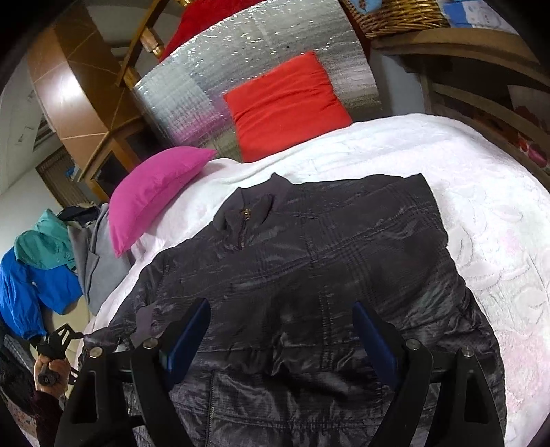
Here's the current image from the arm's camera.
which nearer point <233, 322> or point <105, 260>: point <233, 322>
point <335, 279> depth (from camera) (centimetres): 19.8
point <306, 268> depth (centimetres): 22.0
